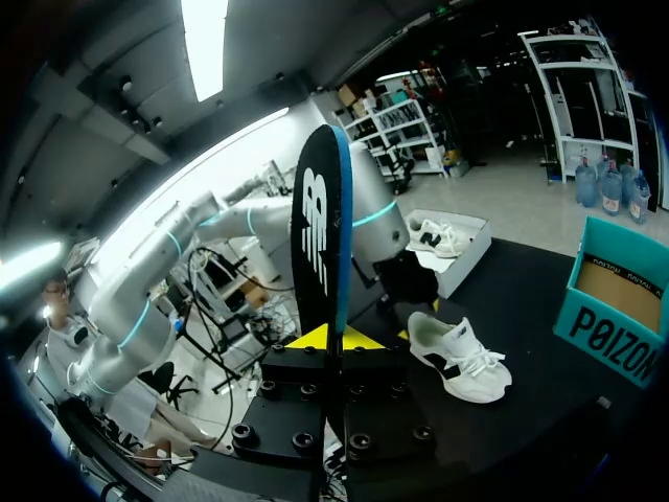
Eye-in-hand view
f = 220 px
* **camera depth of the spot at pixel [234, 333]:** 1.73m
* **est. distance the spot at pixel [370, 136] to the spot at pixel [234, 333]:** 4.36m
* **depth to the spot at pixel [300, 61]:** 3.52m
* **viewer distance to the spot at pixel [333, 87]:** 4.42m
